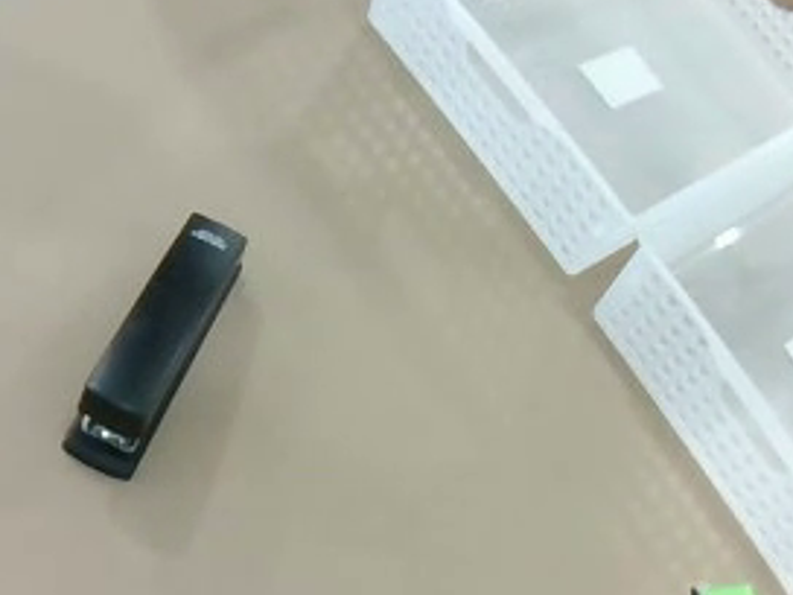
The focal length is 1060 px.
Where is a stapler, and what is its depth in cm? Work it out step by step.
Location: (161, 345)
Endpoints: (89, 468), (217, 222)
Size in pixels = √((217 - 89)² + (468 - 222)²) = 277 px
Actual size ≈ 12.0 cm
Depth = focal length × actual size / size in pixels = 1060 × 12.0 / 277 = 45.9 cm
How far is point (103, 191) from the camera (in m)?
0.505
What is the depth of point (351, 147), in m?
0.550
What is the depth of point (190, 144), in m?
0.527
